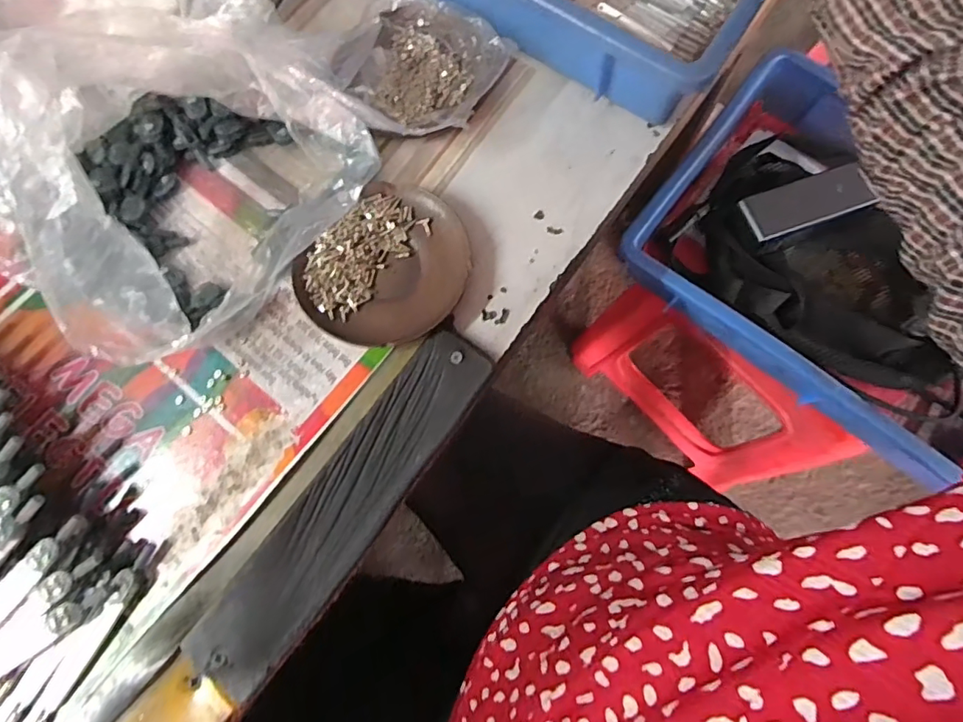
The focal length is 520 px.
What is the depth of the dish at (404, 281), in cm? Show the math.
Edge pixels: (451, 207), (327, 333)
Physical size ≈ 12.0 cm
Size in the image = √((451 − 327)² + (333 − 207)²) = 177 px
Depth = focal length × physical size / size in the image = 520 × 12.0 / 177 = 35.3 cm
